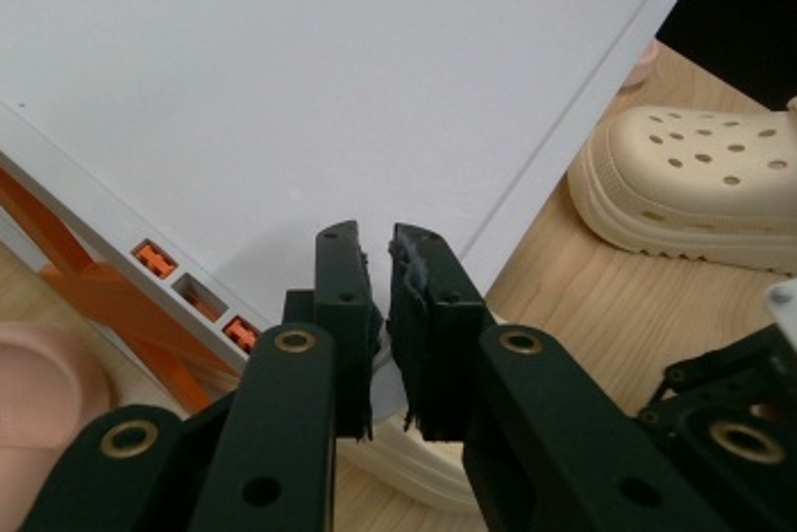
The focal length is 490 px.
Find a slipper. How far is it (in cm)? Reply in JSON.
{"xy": [689, 176], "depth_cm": 30.6}
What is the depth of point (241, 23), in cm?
13.8
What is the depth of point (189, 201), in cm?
10.1
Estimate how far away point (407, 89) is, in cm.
13.8
